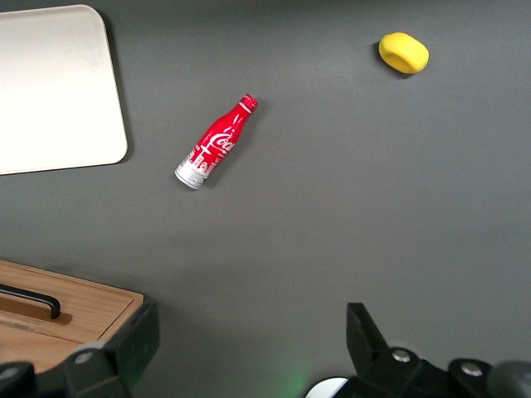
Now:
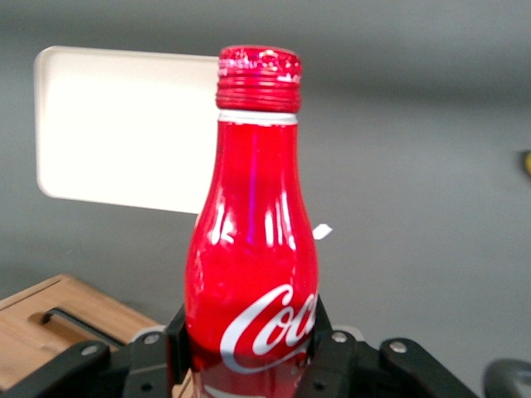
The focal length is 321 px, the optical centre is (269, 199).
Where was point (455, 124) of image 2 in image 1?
[307, 27]
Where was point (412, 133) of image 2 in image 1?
[271, 44]
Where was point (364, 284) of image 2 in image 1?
[262, 196]
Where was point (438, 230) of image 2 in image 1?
[315, 130]
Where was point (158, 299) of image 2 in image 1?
[80, 254]
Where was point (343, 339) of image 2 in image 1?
on the gripper
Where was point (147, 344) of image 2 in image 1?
on the gripper
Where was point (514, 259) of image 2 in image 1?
[388, 143]
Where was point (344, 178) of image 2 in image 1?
[220, 99]
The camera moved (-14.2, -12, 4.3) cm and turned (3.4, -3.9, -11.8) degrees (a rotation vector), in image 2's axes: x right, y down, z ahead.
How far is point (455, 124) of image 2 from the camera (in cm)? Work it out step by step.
In image 1: (307, 27)
Lens distortion: small
Without the rotation = (307, 27) rotated by (-3.4, 3.9, 11.8) degrees = (360, 62)
Shift in x = 360 − 455 = -95 px
Pixels from centre = 360 − 269 = 91 px
Depth = (focal length × move right − pixels from centre × move ahead) ÷ shift = (321 × (-14.2) − 91 × 4.3) ÷ (-95) = (-4558.2 − 391.3) ÷ (-95) = -4949.5 ÷ (-95) = 52.1 cm
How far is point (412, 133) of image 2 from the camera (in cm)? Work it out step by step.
In image 1: (271, 44)
Lens distortion: small
Without the rotation = (271, 44) rotated by (-3.4, 3.9, 11.8) degrees = (322, 72)
Shift in x = 322 − 412 = -90 px
Pixels from centre = 322 − 269 = 53 px
Depth = (focal length × move right − pixels from centre × move ahead) ÷ shift = (321 × (-14.2) − 53 × 4.3) ÷ (-90) = (-4558.2 − 227.9) ÷ (-90) = -4786.1 ÷ (-90) = 53.2 cm
